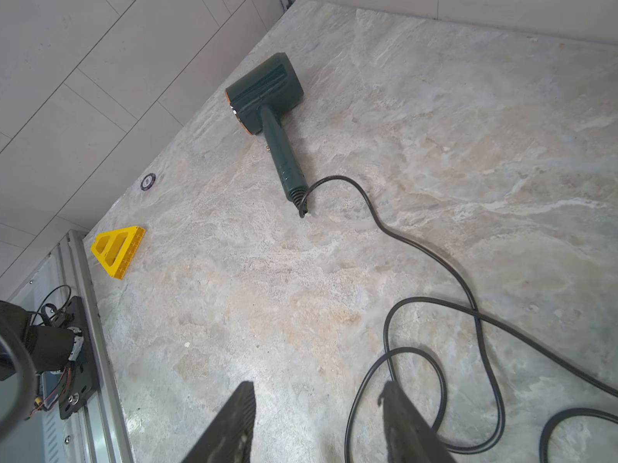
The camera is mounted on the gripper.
Input: How far does pixel (18, 18) lie from the point of view of this shot?
Output: 18.4 in.
Input: As seen in the photo, which lies farther from the camera: pixel (125, 232) or the dark green hair dryer near (267, 92)?
Output: Pixel (125, 232).
Input: Now determine: pixel (133, 241) or pixel (301, 163), which is farther from the camera?
Output: Pixel (133, 241).
Input: need distance the dark green hair dryer near (267, 92) to pixel (301, 163)
Output: 4.8 in.
Input: Distance of pixel (65, 305) from the lens?
Output: 20.2 in.
Input: Distance of pixel (223, 176) from the lens?
Output: 19.1 in.
